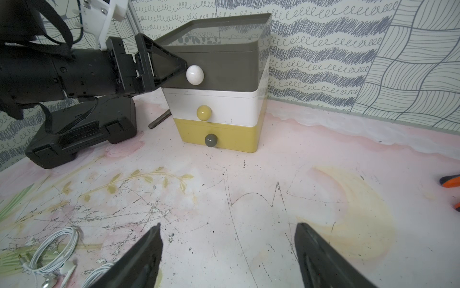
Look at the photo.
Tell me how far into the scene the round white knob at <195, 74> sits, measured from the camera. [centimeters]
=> About 25.7 centimeters
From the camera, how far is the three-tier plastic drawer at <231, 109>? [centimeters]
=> About 30.6 centimeters
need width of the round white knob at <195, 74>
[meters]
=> About 0.028 meters
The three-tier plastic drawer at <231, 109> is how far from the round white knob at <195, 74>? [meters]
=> About 0.088 meters
